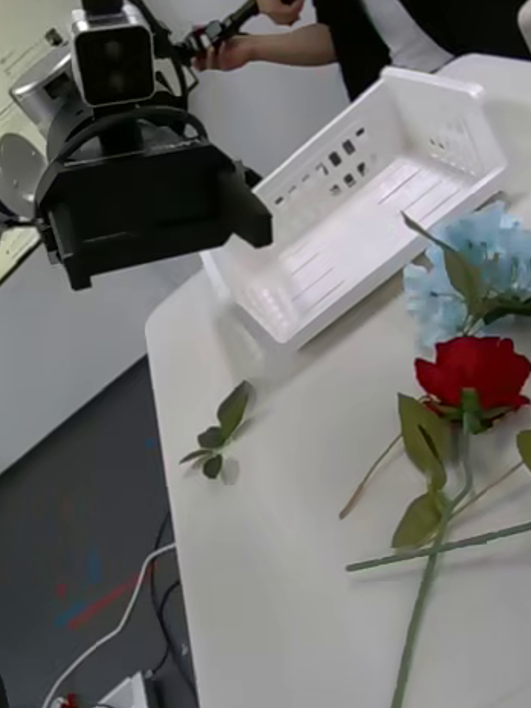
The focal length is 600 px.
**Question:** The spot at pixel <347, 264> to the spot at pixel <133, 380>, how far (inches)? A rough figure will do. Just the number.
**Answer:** 83

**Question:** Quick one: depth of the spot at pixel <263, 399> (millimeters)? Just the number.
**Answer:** 740

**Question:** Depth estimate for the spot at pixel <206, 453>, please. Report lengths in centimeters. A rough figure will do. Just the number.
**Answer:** 73

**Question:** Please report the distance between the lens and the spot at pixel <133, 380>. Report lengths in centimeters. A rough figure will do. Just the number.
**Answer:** 278

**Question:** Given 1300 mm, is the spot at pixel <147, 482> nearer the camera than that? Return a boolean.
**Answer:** false

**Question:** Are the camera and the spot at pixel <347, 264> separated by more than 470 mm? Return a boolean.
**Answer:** true

